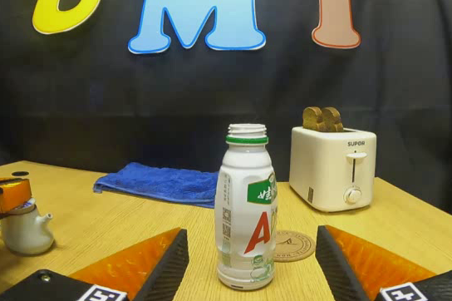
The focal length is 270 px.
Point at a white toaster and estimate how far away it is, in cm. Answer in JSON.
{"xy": [332, 155], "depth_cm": 43.6}
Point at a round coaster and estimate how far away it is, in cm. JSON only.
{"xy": [295, 245], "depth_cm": 33.5}
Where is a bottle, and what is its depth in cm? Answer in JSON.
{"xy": [247, 191], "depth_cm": 22.9}
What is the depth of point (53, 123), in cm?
61.0
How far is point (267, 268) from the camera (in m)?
0.242
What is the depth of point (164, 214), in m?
0.431
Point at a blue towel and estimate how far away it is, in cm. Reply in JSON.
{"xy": [184, 187], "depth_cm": 50.4}
